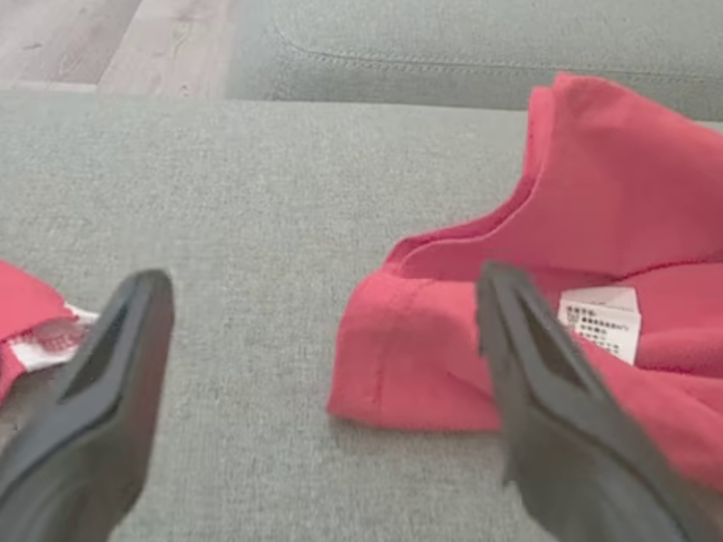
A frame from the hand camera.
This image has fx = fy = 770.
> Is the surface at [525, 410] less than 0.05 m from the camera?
No
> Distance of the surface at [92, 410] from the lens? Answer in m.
0.079 m
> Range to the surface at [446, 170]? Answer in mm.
373 mm
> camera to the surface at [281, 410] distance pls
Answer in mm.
243 mm
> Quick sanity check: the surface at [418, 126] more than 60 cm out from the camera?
No
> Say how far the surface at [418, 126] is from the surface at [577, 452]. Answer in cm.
36.6 cm
